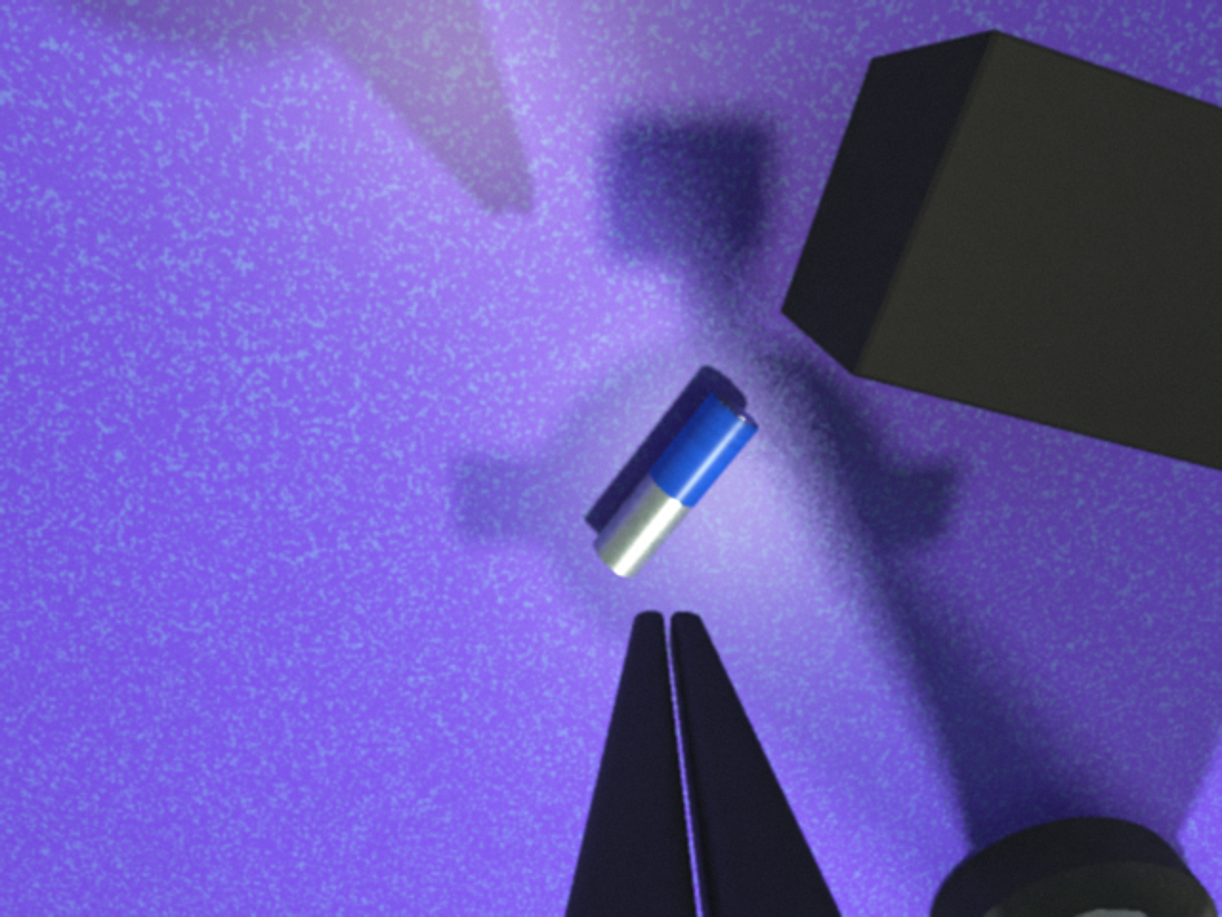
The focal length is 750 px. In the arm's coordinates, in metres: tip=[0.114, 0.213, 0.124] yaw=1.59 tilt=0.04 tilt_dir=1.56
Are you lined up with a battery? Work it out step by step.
Battery: at (674, 484)
Where the gripper would land: (625, 412)
Gap right in the picture ≈ 0.012 m
Gap up in the picture ≈ -0.013 m
Picture right, in the arm's axes = (cos(yaw), sin(yaw)) = (cos(1.59), sin(1.59)) = (-0.019, 1.000)
Picture up, in the arm's axes = (-sin(yaw), cos(yaw)) = (-1.000, -0.019)
Move = gap right × picture right + gap up × picture up = 0.012 × (-0.019, 1.000) + (-0.013) × (-1.000, -0.019) = (0.013, 0.012) m
New position = tip + move = (0.114, 0.213) + (0.013, 0.012) = (0.127, 0.225) m
Distance to move = √(0.013² + 0.012²) = 0.018 m
Lined up (within 0.02 m)? 0.018 < 0.02, so yes
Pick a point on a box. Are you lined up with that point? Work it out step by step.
Box: at (1026, 243)
Where the gripper would land: (625, 412)
Gap right in the picture ≈ 0.061 m
Gap up in the picture ≈ 0.049 m
Picture right, in the arm's axes = (cos(yaw), sin(yaw)) = (cos(1.59), sin(1.59)) = (-0.019, 1.000)
Picture up, in the arm's axes = (-sin(yaw), cos(yaw)) = (-1.000, -0.019)
Move = gap right × picture right + gap up × picture up = 0.061 × (-0.019, 1.000) + 0.049 × (-1.000, -0.019) = (-0.050, 0.060) m
New position = tip + move = (0.114, 0.213) + (-0.050, 0.060) = (0.064, 0.273) m
Distance to move = √((-0.050)² + 0.060²) = 0.078 m
Lined up (within 0.02 m)? 0.078 ≥ 0.02, so no
